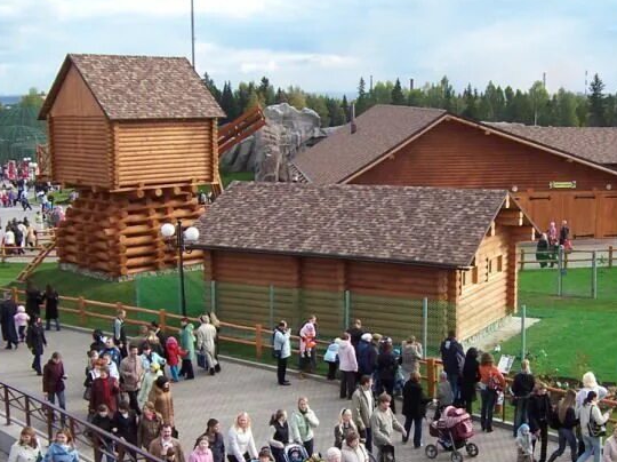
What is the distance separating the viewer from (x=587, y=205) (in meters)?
47.5

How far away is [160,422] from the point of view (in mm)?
15909

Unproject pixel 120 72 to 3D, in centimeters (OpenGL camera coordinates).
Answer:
(-633, 533, -3579)

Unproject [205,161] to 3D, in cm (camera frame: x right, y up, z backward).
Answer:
(-365, 244, -3720)

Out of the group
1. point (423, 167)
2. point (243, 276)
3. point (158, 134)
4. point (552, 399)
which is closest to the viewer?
point (552, 399)

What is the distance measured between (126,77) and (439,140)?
52.4 feet

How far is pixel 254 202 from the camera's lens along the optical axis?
2890cm

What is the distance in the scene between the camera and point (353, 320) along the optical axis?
25.9 metres

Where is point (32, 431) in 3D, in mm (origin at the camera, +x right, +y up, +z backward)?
(-3639, -2651, -13812)

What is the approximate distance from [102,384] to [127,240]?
18.6m

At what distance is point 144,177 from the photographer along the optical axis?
35.4 meters

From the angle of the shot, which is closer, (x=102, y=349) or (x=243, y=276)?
(x=102, y=349)

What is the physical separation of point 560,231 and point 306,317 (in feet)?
68.0

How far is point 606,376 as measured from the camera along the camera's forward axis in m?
22.5

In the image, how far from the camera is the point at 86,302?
30316 mm

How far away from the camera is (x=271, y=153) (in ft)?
181

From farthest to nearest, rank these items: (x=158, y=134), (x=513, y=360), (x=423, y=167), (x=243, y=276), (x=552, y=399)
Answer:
(x=423, y=167) > (x=158, y=134) > (x=243, y=276) > (x=513, y=360) > (x=552, y=399)

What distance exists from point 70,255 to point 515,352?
2024 centimetres

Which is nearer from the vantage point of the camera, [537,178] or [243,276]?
[243,276]

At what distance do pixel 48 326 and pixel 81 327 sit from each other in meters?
0.96

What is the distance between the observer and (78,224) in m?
38.4

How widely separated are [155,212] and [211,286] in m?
9.30

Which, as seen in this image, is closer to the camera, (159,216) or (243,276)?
(243,276)
